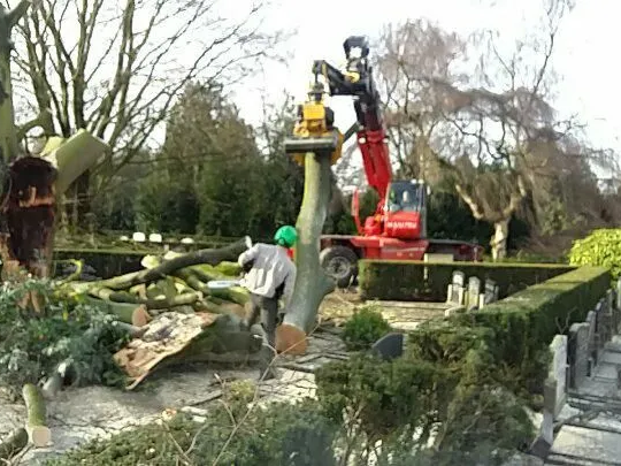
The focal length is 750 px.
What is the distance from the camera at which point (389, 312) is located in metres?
14.0

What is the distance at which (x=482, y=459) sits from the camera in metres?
4.00

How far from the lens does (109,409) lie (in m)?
6.24

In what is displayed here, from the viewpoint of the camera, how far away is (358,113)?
15.6 m

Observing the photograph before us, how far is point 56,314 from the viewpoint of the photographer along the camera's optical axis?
7.24 m

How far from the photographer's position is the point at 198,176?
27.1 metres

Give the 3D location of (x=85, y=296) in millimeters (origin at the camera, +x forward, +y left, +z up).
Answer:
(8074, 2435, -685)

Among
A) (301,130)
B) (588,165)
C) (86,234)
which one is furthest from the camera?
(588,165)

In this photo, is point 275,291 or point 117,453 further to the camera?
point 275,291

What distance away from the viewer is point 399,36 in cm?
2785

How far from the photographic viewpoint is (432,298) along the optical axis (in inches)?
644

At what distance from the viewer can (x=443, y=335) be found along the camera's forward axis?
4.80 m

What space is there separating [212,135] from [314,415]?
22935 mm

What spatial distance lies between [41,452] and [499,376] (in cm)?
303

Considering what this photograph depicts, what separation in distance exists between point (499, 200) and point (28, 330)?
2190 cm

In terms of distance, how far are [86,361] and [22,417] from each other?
100cm

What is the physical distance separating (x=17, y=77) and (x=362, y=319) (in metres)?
15.3

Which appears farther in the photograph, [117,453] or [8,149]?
[8,149]

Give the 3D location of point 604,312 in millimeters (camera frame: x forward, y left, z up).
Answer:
(11041, -4253, -1149)

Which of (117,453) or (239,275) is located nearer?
(117,453)

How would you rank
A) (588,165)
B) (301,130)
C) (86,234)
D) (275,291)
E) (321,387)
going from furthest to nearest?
(588,165) > (86,234) > (301,130) > (275,291) > (321,387)

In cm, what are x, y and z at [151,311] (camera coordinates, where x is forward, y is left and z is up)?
(906, 193, -95)

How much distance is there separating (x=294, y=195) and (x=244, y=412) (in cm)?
2437
